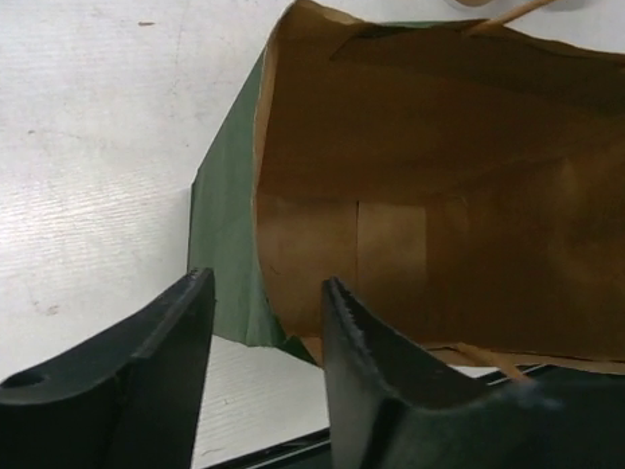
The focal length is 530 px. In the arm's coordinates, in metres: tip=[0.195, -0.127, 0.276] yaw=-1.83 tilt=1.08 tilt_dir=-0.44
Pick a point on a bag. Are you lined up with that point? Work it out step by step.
Bag: pixel (484, 175)
Where the gripper would land if it went straight down: (171, 298)
Gap right in the image ≈ 0.185 m
Gap up in the image ≈ 0.081 m
Image right, in the arm's axes = (cos(yaw), sin(yaw)) = (cos(-1.83), sin(-1.83)) = (-0.256, -0.967)
Image up, in the arm's axes = (-sin(yaw), cos(yaw)) = (0.967, -0.256)
Move = gap right × image right + gap up × image up = 0.185 × (-0.256, -0.967) + 0.081 × (0.967, -0.256) = (0.031, -0.200) m
Target = tip + move = (0.195, -0.127) + (0.031, -0.200) = (0.226, -0.327) m
Distance to move = √(0.031² + (-0.200)²) = 0.202 m
Lined up (within 0.02 m)? 0.202 ≥ 0.02, so no
